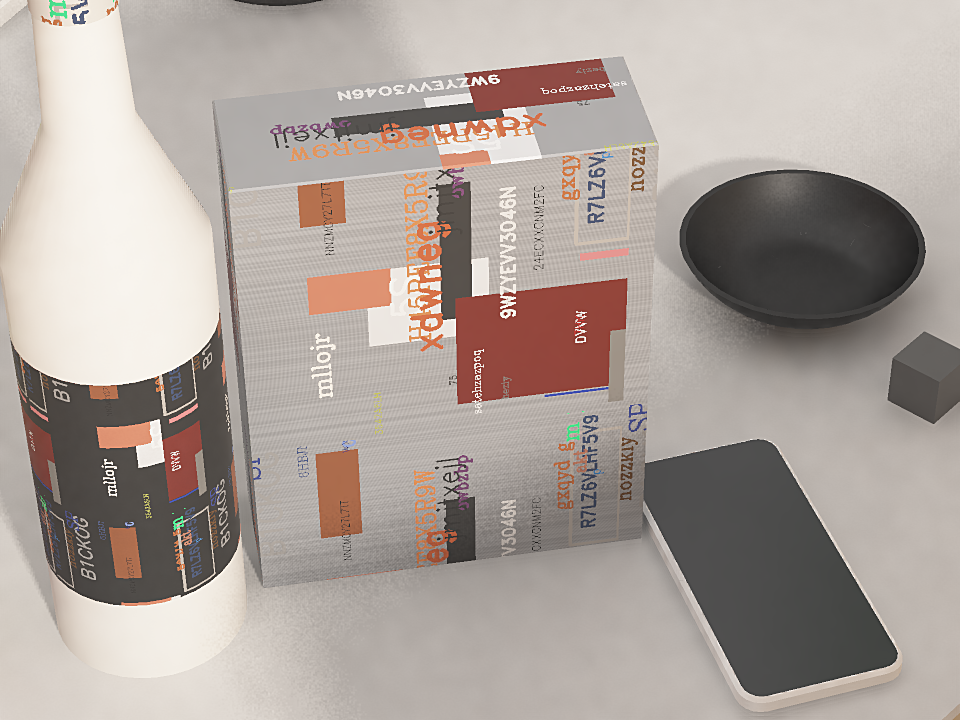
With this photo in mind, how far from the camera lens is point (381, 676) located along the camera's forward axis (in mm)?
1000

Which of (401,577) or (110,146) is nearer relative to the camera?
(110,146)

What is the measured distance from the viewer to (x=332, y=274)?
3.086 ft

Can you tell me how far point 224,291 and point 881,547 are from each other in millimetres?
330

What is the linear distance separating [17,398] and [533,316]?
0.28 metres

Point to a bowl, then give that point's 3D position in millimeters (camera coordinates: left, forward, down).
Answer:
(802, 247), at (-150, 1199, -52)

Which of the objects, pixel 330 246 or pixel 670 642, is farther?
pixel 670 642

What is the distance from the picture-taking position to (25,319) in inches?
35.34

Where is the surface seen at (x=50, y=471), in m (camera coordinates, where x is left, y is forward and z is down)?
(0.157, 0.943, 0.041)

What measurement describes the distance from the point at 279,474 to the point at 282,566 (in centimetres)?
5.0

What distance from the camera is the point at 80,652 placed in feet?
3.29

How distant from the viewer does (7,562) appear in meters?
1.05

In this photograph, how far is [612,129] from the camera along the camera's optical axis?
93.6 cm

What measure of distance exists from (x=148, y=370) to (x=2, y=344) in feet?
0.89

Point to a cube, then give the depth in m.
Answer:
(926,377), 1.098 m

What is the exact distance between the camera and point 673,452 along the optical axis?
1.10m

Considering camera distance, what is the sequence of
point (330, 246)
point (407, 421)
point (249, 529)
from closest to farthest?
point (330, 246), point (407, 421), point (249, 529)

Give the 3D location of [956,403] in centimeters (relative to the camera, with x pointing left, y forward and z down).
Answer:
(-20.7, 111.9, 1.9)

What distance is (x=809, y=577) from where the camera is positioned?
1028mm
